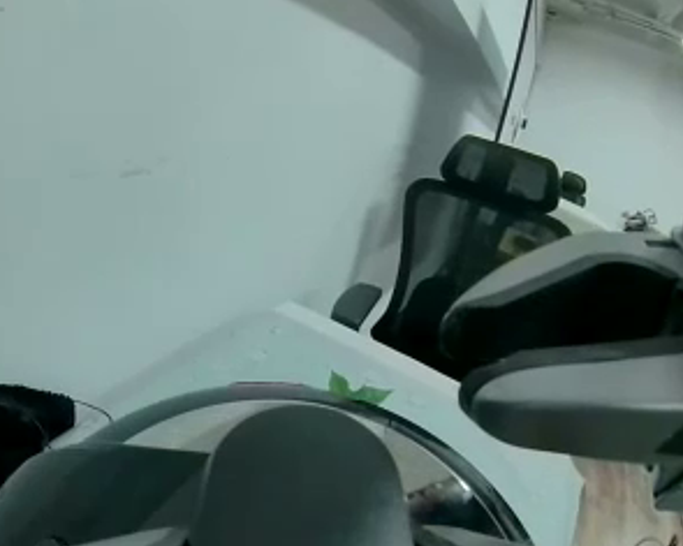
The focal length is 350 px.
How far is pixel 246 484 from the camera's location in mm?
86

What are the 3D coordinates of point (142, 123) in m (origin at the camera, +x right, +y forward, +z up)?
(-0.246, 0.408, 0.203)

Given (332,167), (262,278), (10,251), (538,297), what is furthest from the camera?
(332,167)

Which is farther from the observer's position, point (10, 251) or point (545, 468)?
point (545, 468)

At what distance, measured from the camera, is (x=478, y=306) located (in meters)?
0.124

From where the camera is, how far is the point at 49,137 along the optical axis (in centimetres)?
30.6

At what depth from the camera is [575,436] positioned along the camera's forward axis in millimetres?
82

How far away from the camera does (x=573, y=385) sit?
86mm

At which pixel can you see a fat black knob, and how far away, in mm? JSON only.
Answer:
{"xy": [295, 510], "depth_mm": 83}

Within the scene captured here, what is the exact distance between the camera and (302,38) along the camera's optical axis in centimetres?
63.1

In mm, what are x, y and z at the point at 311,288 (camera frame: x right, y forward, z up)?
(-86, 1012, -42)

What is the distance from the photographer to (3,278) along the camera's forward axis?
287 millimetres

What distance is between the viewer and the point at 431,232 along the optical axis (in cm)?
112.7

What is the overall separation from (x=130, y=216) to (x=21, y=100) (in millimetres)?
199

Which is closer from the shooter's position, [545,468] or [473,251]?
[545,468]

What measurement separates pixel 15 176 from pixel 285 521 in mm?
420

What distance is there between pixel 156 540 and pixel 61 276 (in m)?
0.414

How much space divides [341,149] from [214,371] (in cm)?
65.0
